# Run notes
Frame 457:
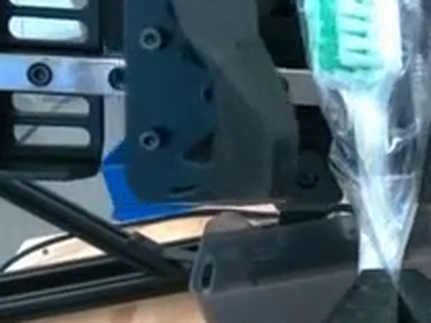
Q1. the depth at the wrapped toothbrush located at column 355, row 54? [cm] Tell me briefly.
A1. Approximately 10.5 centimeters.

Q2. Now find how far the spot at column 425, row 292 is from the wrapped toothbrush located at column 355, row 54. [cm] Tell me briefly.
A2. About 3.9 centimeters apart.

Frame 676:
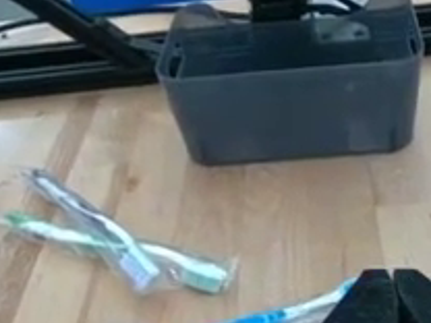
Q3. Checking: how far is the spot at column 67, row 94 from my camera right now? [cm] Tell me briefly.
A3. It's roughly 66.8 centimeters from the lens.

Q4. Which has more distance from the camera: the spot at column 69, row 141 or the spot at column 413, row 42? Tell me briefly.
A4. The spot at column 69, row 141 sits farther back.

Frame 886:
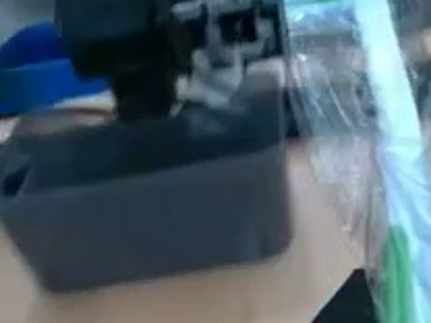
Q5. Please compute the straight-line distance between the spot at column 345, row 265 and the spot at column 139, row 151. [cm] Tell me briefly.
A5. About 19.2 centimeters apart.

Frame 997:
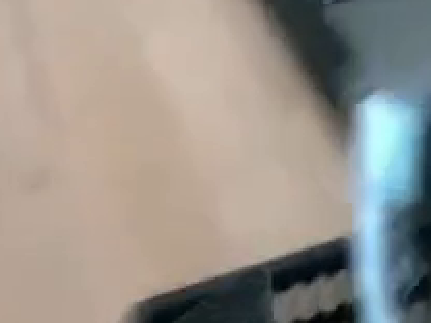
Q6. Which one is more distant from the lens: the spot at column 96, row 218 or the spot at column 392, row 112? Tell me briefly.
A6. The spot at column 96, row 218 is more distant.

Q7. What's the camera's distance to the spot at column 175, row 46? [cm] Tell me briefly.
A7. 32.8 centimeters, roughly.

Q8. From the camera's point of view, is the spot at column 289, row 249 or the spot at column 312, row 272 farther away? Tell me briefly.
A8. The spot at column 289, row 249 is further.

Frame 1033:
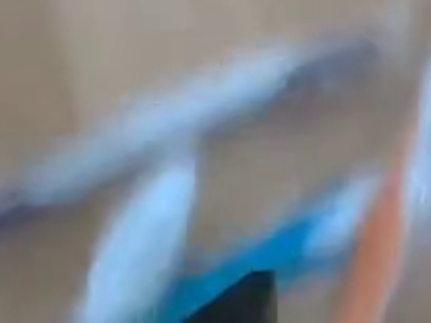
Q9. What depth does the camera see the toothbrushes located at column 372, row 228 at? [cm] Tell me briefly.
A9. About 14.6 centimeters from the camera.

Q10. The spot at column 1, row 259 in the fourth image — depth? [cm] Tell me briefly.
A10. The depth is 24.6 centimeters.

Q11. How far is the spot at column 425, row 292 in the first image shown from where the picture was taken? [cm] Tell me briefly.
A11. It's roughly 8.9 centimeters from the lens.

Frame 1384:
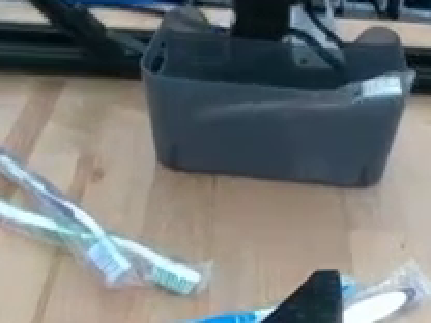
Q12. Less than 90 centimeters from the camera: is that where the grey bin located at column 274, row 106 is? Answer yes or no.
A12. Yes.

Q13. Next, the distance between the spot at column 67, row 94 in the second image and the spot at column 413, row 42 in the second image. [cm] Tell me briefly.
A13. Close to 34.0 centimeters.

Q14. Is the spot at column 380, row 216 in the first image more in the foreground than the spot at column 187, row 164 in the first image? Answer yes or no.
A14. Yes.

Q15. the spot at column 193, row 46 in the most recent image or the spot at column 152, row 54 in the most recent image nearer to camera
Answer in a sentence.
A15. The spot at column 152, row 54 in the most recent image is closest.

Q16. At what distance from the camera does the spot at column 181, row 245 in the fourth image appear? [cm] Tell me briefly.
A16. Depth: 24.5 centimeters.

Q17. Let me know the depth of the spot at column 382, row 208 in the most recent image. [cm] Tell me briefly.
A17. 48.5 centimeters, roughly.

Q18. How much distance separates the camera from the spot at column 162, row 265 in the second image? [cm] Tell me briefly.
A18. Its depth is about 44.6 centimeters.

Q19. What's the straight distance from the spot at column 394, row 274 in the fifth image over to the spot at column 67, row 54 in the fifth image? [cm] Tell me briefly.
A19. Looks like 8.9 centimeters.

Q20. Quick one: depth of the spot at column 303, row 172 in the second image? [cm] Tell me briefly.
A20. The depth is 50.1 centimeters.

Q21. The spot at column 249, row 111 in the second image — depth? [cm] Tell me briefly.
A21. Roughly 48.8 centimeters.

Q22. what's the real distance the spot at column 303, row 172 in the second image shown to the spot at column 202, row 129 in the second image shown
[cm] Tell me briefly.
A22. Roughly 8.2 centimeters.

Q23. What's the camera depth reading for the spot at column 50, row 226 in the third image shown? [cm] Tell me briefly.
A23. Around 43.2 centimeters.

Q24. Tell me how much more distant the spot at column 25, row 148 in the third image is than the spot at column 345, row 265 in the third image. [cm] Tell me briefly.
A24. The gap is 9.3 centimeters.

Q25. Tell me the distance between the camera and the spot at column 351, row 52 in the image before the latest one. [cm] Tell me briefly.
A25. That's 15.5 centimeters.

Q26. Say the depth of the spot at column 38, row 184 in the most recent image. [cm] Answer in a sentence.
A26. The camera is 48.0 centimeters from the spot at column 38, row 184 in the most recent image.

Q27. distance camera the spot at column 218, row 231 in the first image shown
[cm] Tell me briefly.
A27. Looks like 58.6 centimeters.

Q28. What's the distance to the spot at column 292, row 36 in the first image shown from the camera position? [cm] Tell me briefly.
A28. Around 18.0 centimeters.

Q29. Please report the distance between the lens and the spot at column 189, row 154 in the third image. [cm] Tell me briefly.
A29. 51.3 centimeters from the camera.

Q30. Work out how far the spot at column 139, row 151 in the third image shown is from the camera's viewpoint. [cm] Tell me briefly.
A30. 53.0 centimeters from the camera.

